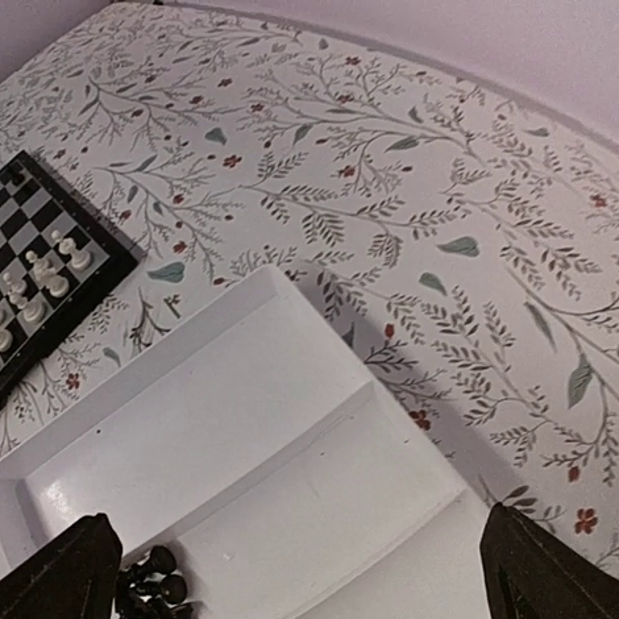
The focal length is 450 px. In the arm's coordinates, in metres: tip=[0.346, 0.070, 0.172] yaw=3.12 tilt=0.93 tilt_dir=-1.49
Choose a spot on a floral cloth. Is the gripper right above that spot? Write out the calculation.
Floral cloth: pixel (516, 277)
Spot straight below the gripper: (340, 534)
Gap right in the picture ≈ 0.139 m
Gap up in the picture ≈ 0.160 m
Picture right, in the arm's axes = (cos(yaw), sin(yaw)) = (cos(3.12), sin(3.12)) = (-1.000, 0.022)
Picture up, in the arm's axes = (-sin(yaw), cos(yaw)) = (-0.022, -1.000)
Move = gap right × picture right + gap up × picture up = 0.139 × (-1.000, 0.022) + 0.160 × (-0.022, -1.000) = (-0.143, -0.157) m
Target = tip + move = (0.346, 0.070) + (-0.143, -0.157) = (0.203, -0.087) m
Distance to move = √((-0.143)² + (-0.157)²) = 0.212 m
Lined up (within 0.02 m)? 0.212 ≥ 0.02, so no
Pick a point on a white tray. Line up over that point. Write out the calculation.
White tray: pixel (246, 444)
Spot straight below the gripper: (340, 534)
Gap right in the picture ≈ -0.056 m
Gap up in the picture ≈ 0.058 m
Picture right, in the arm's axes = (cos(yaw), sin(yaw)) = (cos(3.12), sin(3.12)) = (-1.000, 0.022)
Picture up, in the arm's axes = (-sin(yaw), cos(yaw)) = (-0.022, -1.000)
Move = gap right × picture right + gap up × picture up = -0.056 × (-1.000, 0.022) + 0.058 × (-0.022, -1.000) = (0.055, -0.059) m
Target = tip + move = (0.346, 0.070) + (0.055, -0.059) = (0.401, 0.011) m
Distance to move = √(0.055² + (-0.059)²) = 0.081 m
Lined up before moving (within 0.02 m)? 0.081 ≥ 0.02, so no
